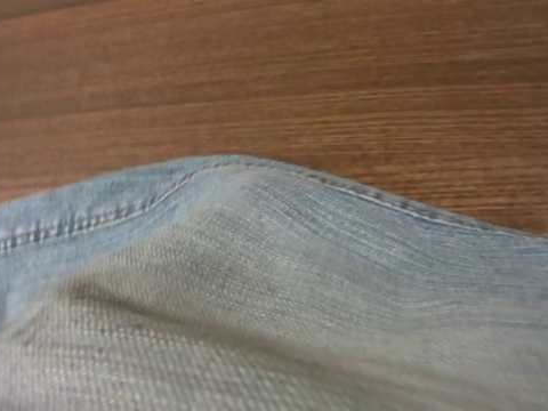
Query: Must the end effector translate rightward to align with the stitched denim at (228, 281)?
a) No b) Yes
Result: a
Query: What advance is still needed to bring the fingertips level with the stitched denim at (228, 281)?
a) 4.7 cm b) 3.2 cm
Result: b
